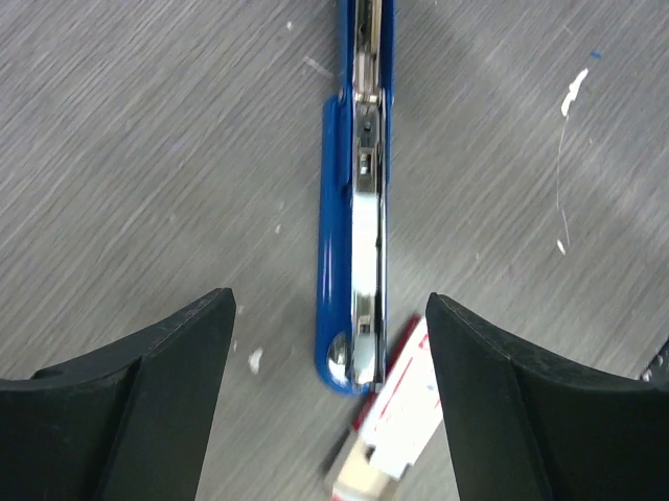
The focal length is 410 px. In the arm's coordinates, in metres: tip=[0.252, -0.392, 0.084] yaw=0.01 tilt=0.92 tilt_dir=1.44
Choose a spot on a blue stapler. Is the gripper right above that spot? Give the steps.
Blue stapler: at (351, 320)
Going straight down, the gripper lands at: (307, 288)
Error right in the picture ≈ 0.018 m
Error up in the picture ≈ -0.014 m
Picture right, in the arm's axes = (cos(yaw), sin(yaw)) = (cos(0.01), sin(0.01)) = (1.000, 0.010)
Picture up, in the arm's axes = (-sin(yaw), cos(yaw)) = (-0.010, 1.000)
Move = error right · picture right + error up · picture up = 0.018 · (1.000, 0.010) + (-0.014) · (-0.010, 1.000) = (0.018, -0.014) m
New position = tip + move = (0.252, -0.392) + (0.018, -0.014) = (0.270, -0.406) m
Distance to move = √(0.018² + (-0.014)²) = 0.023 m
Lined up (within 0.02 m)? 0.023 ≥ 0.02, so no
